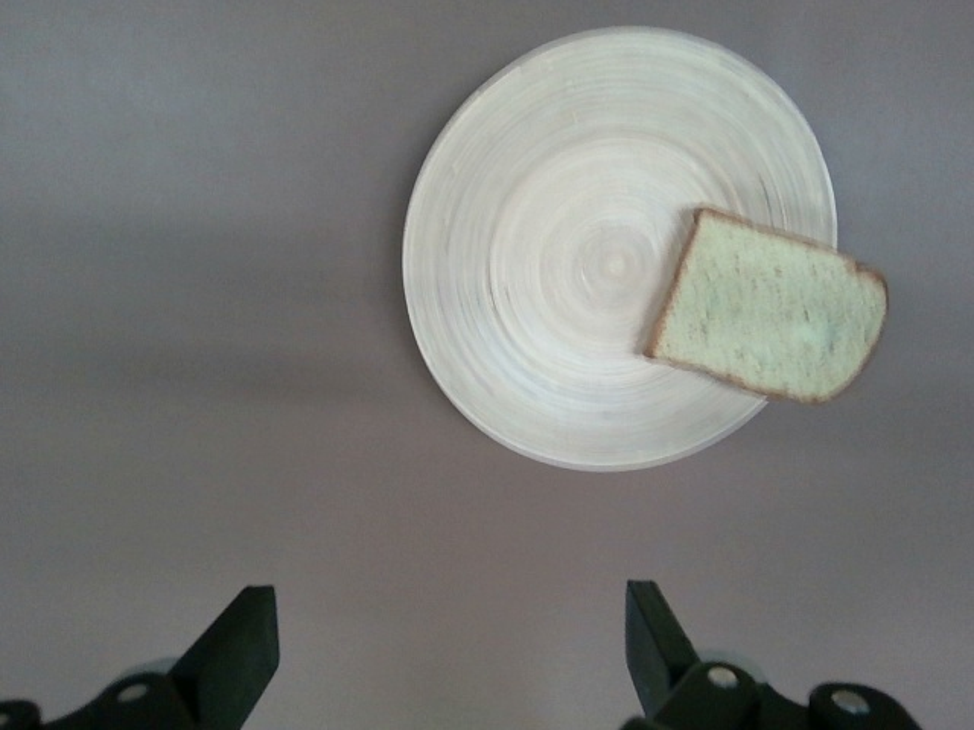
<question>Left of the end effector or right of it, where's the bread?</question>
<answer>The bread lies to the gripper's right.</answer>
<question>I need to point straight at the plate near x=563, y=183. How much left/right, how much up/down?</question>
<answer>The alignment correction needed for the plate in the gripper frame is 6.0 centimeters right and 17.2 centimeters up.</answer>
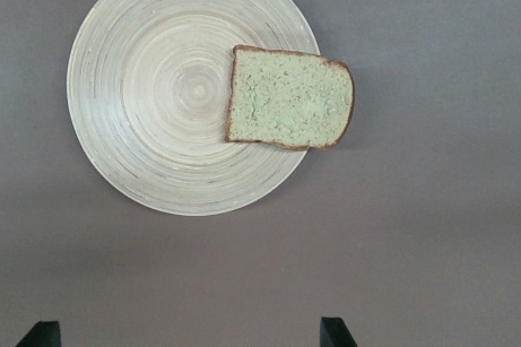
<question>Left of the end effector or right of it, where's the bread near x=291, y=101?</question>
<answer>The bread near x=291, y=101 lies to the gripper's right.</answer>
<question>I need to point straight at the plate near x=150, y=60. How much left/right, how much up/down?</question>
<answer>The alignment correction needed for the plate in the gripper frame is 7.5 centimeters left and 15.3 centimeters up.</answer>
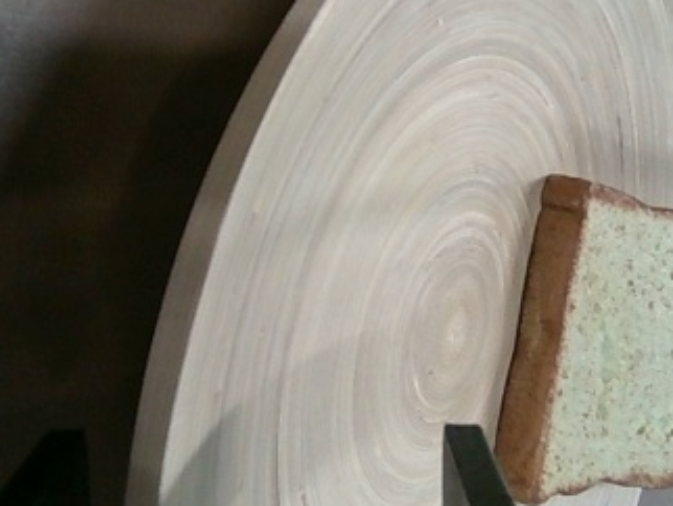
<question>Left of the end effector or right of it, where's the bread near x=634, y=354?</question>
<answer>The bread near x=634, y=354 lies to the gripper's right.</answer>
